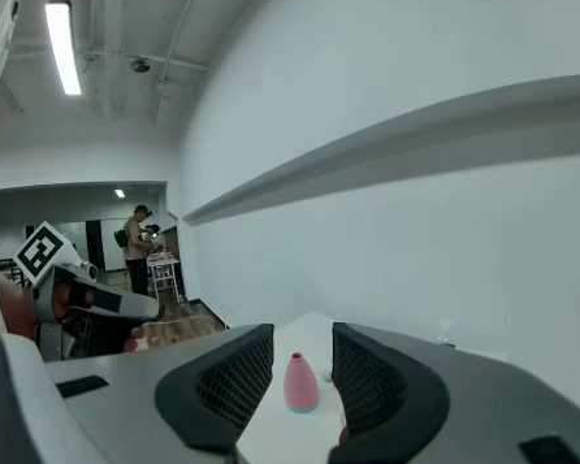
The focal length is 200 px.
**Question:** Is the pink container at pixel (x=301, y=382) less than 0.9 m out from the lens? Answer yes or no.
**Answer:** Yes

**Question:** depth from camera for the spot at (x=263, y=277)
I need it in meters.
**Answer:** Close to 1.410 m.

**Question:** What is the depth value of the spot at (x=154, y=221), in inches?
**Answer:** Depth: 186.9 in.

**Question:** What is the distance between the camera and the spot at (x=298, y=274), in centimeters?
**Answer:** 109.9 cm.

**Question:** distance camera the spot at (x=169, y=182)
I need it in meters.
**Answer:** Approximately 3.104 m.

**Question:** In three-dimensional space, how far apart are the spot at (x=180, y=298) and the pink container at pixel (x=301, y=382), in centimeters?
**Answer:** Looks like 380.0 cm.

